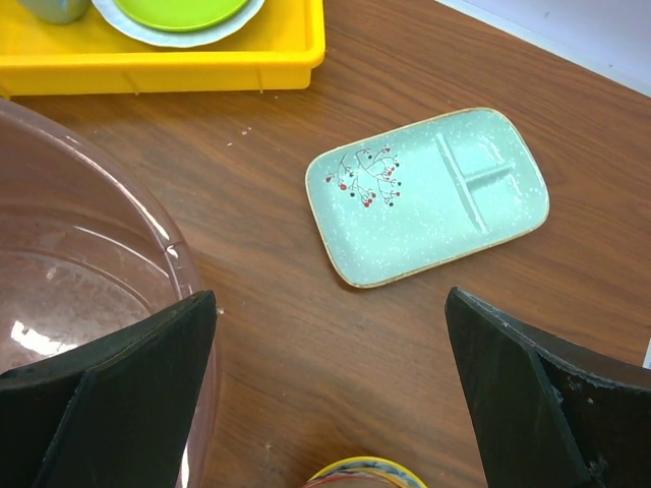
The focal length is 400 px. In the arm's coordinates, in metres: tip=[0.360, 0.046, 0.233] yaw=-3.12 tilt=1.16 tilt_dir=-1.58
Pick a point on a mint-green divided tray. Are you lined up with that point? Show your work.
Mint-green divided tray: at (427, 192)
Going straight down, the gripper lands at: (318, 338)
Gap right in the image ≈ 0.104 m
Gap up in the image ≈ 0.138 m
Image right, in the arm's axes = (cos(yaw), sin(yaw)) = (cos(-3.12), sin(-3.12)) = (-1.000, -0.022)
Image up, in the arm's axes = (-sin(yaw), cos(yaw)) = (0.022, -1.000)
Move = gap right · image right + gap up · image up = 0.104 · (-1.000, -0.022) + 0.138 · (0.022, -1.000) = (-0.101, -0.140) m
Target = tip + move = (0.360, 0.046) + (-0.101, -0.140) = (0.259, -0.094) m
Distance to move = √((-0.101)² + (-0.140)²) = 0.173 m
Lined up (within 0.02 m)? 0.173 ≥ 0.02, so no
